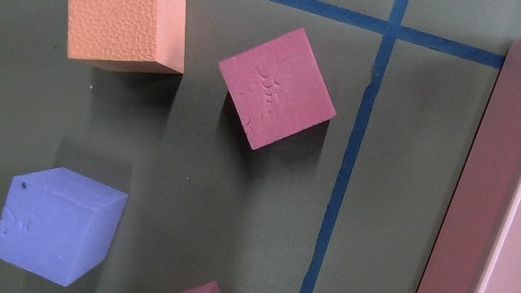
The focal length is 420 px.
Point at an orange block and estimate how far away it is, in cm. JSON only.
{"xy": [126, 9], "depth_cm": 27.4}
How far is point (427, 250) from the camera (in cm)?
33.9
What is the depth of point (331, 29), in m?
0.33
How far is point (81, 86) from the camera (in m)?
0.34
